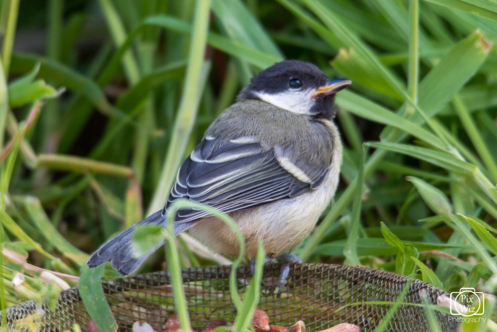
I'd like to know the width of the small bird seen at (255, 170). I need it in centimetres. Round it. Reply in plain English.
The physical width of the small bird seen at (255, 170) comes out to 5 cm.
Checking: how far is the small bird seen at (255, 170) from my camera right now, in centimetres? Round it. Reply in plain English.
The small bird seen at (255, 170) lies at roughly 27 cm from the camera.
